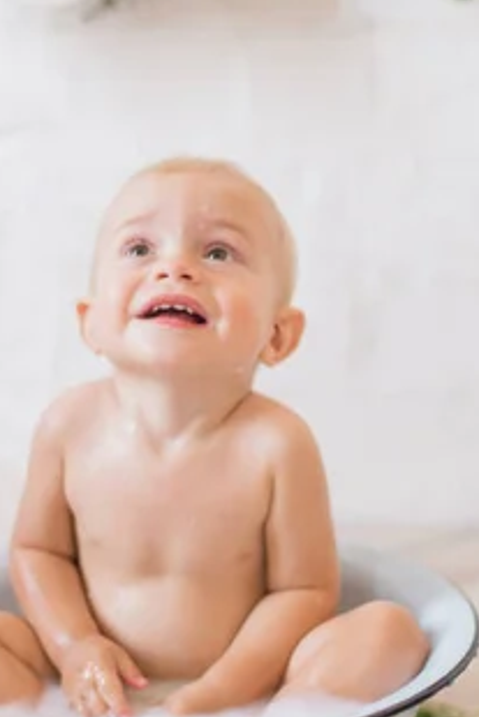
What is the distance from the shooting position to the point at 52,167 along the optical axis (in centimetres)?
182

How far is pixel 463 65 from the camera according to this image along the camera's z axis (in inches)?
69.7

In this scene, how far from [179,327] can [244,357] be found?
57mm

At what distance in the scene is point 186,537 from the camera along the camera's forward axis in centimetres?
111

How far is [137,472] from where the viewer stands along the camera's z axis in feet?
3.67

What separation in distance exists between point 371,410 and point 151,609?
784 millimetres

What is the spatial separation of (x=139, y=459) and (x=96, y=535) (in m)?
0.07

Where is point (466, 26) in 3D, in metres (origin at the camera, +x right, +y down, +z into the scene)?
(0.26, -0.38, 1.76)

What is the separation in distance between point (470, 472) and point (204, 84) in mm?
573

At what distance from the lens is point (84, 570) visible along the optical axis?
3.82ft

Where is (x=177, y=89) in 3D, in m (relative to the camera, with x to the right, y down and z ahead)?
(-0.07, -0.32, 1.78)

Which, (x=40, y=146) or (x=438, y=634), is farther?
(x=40, y=146)

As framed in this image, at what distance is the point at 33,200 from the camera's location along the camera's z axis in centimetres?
183

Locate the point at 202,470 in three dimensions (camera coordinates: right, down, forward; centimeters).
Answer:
(-3, 8, 112)

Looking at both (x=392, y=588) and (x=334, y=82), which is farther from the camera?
(x=334, y=82)

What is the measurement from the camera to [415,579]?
120 cm

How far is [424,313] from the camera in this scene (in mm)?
1833

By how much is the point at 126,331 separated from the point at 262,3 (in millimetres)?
762

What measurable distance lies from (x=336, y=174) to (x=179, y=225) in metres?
0.71

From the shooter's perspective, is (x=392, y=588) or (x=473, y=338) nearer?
(x=392, y=588)

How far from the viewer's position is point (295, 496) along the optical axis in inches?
43.9
